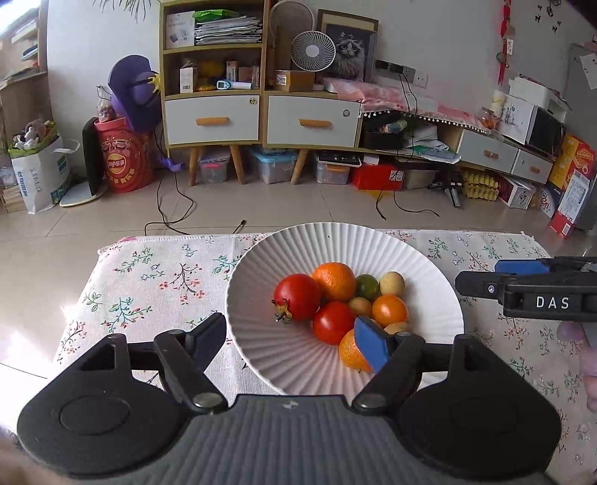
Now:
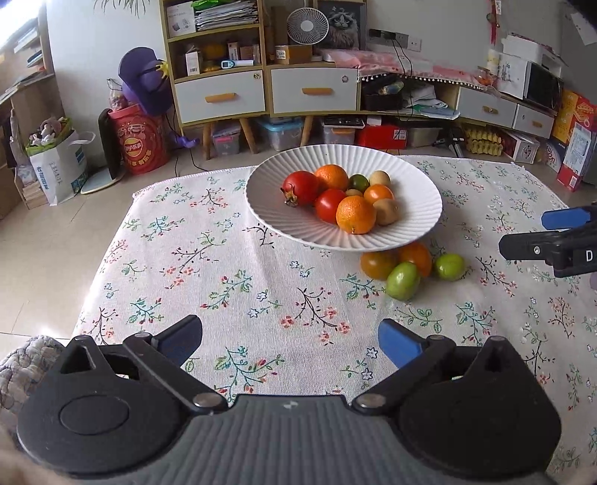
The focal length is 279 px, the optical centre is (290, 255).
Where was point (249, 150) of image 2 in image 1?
[237, 180]
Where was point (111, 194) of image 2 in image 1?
[89, 211]
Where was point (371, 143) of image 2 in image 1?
[366, 182]
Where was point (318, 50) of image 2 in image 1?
[321, 78]
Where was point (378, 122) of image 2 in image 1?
[375, 161]
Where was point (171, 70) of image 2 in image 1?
[163, 85]
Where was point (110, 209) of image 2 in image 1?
[86, 230]
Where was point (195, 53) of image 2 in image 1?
[190, 69]
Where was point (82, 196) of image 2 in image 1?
[61, 208]
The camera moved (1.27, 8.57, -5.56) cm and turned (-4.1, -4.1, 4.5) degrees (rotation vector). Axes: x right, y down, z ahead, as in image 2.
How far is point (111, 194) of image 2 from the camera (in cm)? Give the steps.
Same point in image 1: (89, 211)
Lens distortion: too large to triangulate
Depth by eye ~ 102.8 cm
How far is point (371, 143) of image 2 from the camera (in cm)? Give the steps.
Same point in image 1: (366, 182)
Lens distortion: too large to triangulate
Depth by eye ~ 114.5 cm
